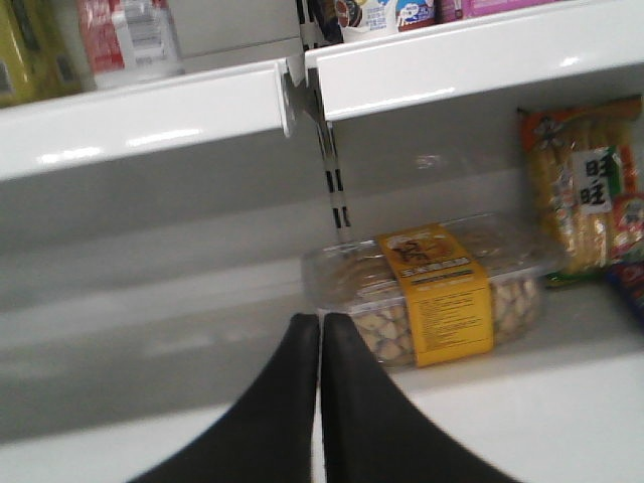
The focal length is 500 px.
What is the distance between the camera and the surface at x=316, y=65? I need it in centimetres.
roughly 22.4 centimetres

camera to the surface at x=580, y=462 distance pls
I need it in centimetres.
roughly 35.0 centimetres

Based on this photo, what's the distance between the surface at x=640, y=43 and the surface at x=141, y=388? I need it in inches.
roughly 20.8 inches

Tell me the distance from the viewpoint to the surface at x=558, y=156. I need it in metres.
roughly 0.555 metres

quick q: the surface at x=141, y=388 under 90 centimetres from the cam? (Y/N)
Y

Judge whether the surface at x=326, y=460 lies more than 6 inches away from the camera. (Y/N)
N

